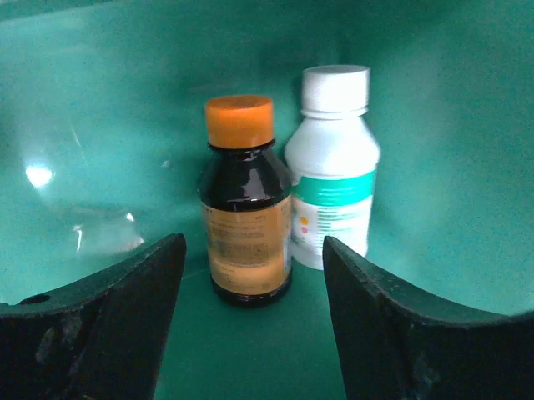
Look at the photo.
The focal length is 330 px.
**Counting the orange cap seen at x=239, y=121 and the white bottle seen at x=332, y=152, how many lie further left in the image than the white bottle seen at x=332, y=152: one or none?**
One

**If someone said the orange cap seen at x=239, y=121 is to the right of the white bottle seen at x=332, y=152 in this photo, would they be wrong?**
Yes

